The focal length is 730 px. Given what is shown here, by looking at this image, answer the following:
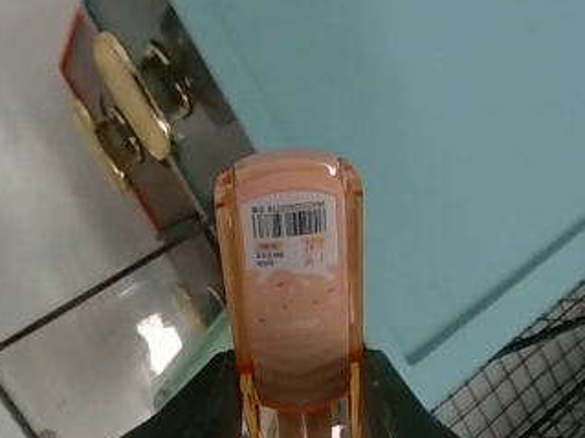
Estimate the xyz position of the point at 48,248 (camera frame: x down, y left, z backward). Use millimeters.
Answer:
(13, 103, -312)

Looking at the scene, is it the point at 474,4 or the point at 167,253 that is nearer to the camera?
the point at 474,4

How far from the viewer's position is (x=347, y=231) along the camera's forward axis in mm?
126

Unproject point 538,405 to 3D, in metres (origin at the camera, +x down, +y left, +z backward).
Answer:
(0.107, -0.141, -0.403)

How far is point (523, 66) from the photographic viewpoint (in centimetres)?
23.7

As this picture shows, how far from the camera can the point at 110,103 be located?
0.939 ft

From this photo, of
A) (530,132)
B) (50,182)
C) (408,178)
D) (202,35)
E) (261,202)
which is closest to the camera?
(261,202)

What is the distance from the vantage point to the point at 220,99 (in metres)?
0.20

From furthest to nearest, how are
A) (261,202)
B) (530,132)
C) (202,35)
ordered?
(530,132) → (202,35) → (261,202)

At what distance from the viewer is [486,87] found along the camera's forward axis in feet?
0.76

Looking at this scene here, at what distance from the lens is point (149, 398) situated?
32.0 centimetres

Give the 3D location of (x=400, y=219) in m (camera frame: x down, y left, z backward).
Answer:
(0.000, -0.032, -0.212)

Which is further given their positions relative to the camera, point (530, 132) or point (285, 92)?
point (530, 132)

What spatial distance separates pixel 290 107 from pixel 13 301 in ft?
0.55

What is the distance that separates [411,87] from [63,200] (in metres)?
0.17

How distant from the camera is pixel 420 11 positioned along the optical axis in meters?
0.22

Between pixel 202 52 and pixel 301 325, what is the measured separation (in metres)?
0.09

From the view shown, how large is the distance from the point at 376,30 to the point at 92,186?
0.16m

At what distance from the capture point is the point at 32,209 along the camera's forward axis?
1.022 ft

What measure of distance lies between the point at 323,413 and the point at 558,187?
5.43 inches

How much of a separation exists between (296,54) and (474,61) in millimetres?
62

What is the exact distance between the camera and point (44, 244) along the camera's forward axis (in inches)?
12.27

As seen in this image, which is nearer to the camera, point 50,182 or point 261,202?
point 261,202
